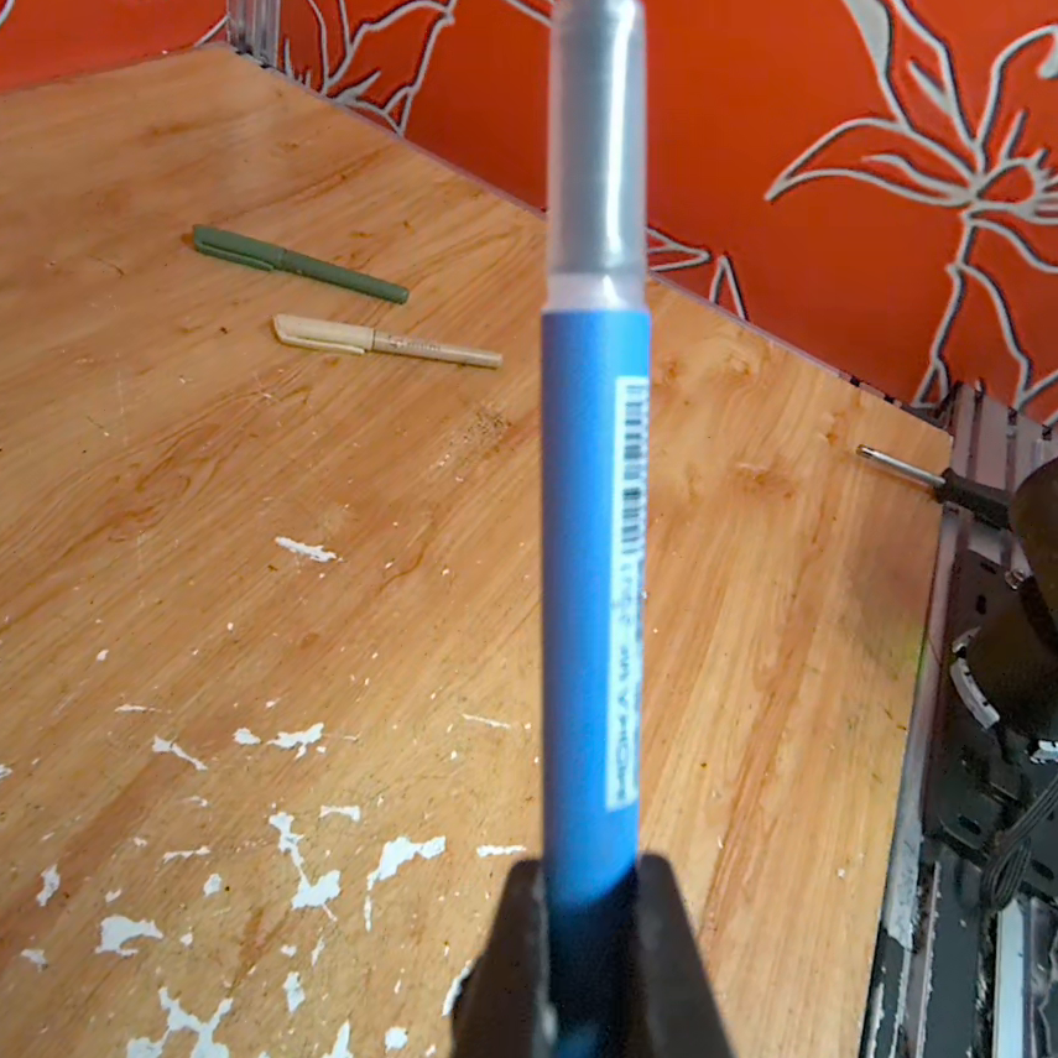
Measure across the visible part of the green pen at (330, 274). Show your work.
Actual size ≈ 13.9 cm
Edge pixels: (194, 237), (407, 295)
Size in pixels = √((407 − 194)² + (295 − 237)²) = 221 px
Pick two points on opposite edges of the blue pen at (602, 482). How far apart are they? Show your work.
Actual size ≈ 1.0 cm
Edge pixels: (543, 482), (645, 482)
Size in pixels = 645 − 543 = 102 px
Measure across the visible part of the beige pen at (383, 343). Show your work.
Actual size ≈ 13.7 cm
Edge pixels: (273, 328), (500, 360)
Size in pixels = √((500 − 273)² + (360 − 328)²) = 229 px
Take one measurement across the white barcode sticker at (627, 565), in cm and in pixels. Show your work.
Actual size ≈ 4.2 cm
Edge pixels: (622, 808), (632, 377)
Size in pixels = √((632 − 622)² + (808 − 377)²) = 431 px
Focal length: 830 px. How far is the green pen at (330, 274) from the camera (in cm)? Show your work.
Depth = focal length × actual size / size in pixels = 830 × 13.9 / 221 = 52.2 cm
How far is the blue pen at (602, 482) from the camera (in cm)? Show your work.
Depth = focal length × actual size / size in pixels = 830 × 1.0 / 102 = 8.1 cm
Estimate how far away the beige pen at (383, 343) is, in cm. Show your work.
Depth = focal length × actual size / size in pixels = 830 × 13.7 / 229 = 49.7 cm
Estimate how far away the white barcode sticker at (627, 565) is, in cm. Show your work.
Depth = focal length × actual size / size in pixels = 830 × 4.2 / 431 = 8.1 cm
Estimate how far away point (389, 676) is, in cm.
36.0
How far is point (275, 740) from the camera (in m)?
0.33
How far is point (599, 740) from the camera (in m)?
0.08
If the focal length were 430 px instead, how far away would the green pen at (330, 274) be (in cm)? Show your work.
Depth = focal length × actual size / size in pixels = 430 × 13.9 / 221 = 27.0 cm
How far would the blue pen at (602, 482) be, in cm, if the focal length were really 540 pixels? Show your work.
Depth = focal length × actual size / size in pixels = 540 × 1.0 / 102 = 5.3 cm
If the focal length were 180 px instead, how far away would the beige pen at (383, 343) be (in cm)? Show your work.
Depth = focal length × actual size / size in pixels = 180 × 13.7 / 229 = 10.8 cm
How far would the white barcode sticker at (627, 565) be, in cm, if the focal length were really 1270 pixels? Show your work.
Depth = focal length × actual size / size in pixels = 1270 × 4.2 / 431 = 12.4 cm
